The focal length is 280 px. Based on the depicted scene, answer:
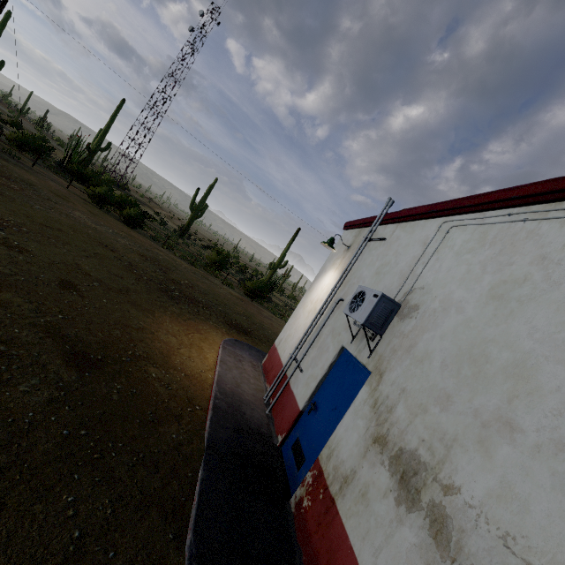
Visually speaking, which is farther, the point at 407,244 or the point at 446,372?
the point at 407,244

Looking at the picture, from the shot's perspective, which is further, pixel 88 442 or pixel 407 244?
pixel 407 244

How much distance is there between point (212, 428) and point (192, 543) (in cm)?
180

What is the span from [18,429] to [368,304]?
14.1 ft

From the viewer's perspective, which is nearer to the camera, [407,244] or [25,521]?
[25,521]

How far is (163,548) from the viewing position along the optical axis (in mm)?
2600

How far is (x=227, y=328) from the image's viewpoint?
397 inches

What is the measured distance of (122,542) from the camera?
245 centimetres

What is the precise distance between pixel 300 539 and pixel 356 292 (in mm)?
3381

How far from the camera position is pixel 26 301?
483cm

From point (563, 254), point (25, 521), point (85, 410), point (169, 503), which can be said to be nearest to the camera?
point (25, 521)

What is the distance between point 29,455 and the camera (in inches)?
105

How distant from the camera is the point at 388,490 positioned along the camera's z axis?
2783 millimetres

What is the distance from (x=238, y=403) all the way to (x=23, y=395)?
3.47 metres

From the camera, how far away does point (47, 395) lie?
337cm

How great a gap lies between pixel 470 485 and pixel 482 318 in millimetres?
1517

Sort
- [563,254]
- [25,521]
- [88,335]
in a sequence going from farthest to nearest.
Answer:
[88,335], [563,254], [25,521]

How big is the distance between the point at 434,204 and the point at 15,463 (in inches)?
242

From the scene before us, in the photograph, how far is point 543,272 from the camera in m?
2.61

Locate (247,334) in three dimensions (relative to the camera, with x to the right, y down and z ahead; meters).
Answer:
(-1.36, 2.02, 11.04)

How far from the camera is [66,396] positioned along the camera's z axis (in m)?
3.53

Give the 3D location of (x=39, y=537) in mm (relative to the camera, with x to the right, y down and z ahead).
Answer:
(-1872, 1960, 2174)

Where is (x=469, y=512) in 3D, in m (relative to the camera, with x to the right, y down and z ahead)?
(1.40, 1.73, 2.12)
